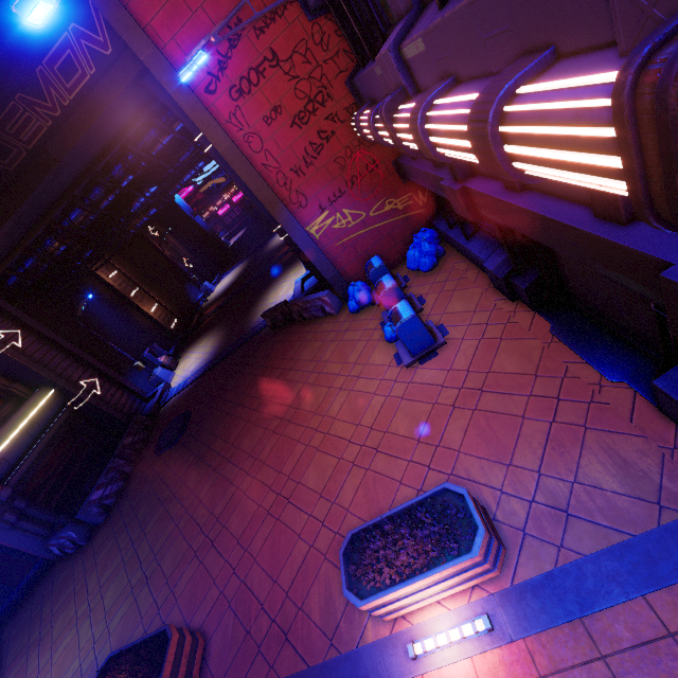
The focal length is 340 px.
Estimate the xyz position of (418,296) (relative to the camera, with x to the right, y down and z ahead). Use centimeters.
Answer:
(240, -129, 1019)

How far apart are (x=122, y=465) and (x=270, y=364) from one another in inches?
324

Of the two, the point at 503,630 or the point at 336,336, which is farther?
the point at 336,336

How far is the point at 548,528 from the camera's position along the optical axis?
4598 millimetres

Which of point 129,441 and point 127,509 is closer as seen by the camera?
point 127,509

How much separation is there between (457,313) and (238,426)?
8.02 m

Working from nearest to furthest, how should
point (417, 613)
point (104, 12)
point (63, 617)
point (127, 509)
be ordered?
1. point (417, 613)
2. point (104, 12)
3. point (63, 617)
4. point (127, 509)

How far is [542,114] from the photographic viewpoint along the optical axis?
88.5 inches

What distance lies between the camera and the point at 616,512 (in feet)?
14.1

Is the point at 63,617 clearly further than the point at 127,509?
No

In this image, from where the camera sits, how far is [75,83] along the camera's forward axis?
1008 centimetres

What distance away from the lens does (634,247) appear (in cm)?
309

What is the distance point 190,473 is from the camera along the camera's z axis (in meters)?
11.6

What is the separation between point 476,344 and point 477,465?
9.15ft

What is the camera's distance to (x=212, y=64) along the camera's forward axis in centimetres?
877

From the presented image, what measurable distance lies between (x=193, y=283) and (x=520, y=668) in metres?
33.3

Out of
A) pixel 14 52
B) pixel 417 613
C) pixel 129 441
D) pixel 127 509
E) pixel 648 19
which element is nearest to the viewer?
pixel 648 19

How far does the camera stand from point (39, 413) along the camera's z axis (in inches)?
585

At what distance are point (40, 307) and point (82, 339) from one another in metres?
2.40

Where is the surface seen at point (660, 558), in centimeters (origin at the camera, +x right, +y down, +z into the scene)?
(359, 246, 379)

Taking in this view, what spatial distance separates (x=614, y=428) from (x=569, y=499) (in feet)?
4.08

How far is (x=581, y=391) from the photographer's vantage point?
18.1 ft

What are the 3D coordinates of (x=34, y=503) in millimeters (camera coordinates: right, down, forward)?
(-12473, 6746, 13883)
